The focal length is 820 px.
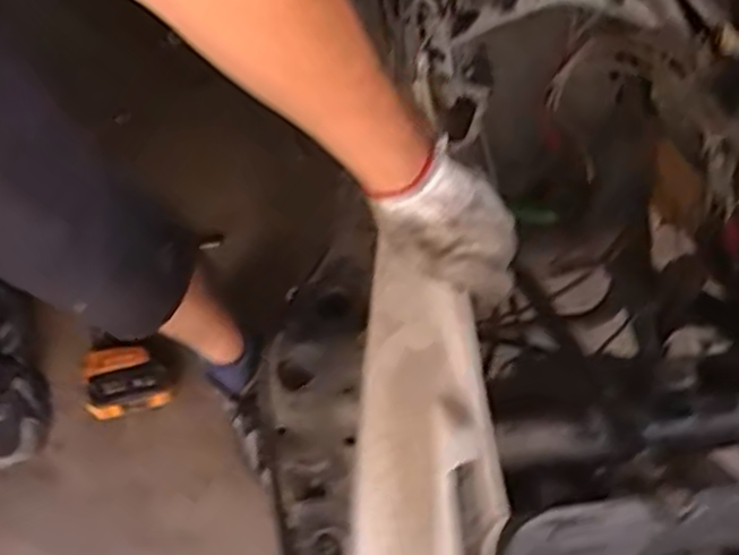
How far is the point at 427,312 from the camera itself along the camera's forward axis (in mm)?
548

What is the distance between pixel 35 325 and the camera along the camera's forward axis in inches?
46.95

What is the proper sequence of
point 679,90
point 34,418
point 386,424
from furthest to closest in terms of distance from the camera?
point 34,418, point 679,90, point 386,424

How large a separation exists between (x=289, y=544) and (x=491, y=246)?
0.998 ft

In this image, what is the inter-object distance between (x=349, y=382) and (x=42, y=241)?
10.80 inches

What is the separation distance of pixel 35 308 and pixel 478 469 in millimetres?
923

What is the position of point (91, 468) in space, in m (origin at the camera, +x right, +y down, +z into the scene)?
(-0.398, 0.273, 1.169)

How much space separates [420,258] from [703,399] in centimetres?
19.0

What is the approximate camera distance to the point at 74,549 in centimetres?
113.2

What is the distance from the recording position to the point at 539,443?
470 mm

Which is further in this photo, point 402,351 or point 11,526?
point 11,526

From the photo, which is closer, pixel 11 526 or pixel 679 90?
pixel 679 90

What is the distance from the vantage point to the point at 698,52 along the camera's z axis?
758mm

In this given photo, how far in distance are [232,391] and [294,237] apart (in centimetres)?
36.2

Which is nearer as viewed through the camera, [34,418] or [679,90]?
[679,90]

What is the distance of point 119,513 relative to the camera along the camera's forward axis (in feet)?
3.760

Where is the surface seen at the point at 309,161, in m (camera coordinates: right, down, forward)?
(-0.095, -0.183, 1.302)

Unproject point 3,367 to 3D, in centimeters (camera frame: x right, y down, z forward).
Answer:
(-49.2, 12.1, 109.7)

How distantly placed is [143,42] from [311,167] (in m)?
0.328

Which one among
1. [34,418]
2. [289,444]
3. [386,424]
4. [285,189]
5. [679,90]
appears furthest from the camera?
[285,189]

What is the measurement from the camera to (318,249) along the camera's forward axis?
128.9 centimetres

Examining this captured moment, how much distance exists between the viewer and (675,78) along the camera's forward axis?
30.76 inches

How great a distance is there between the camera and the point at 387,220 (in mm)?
542
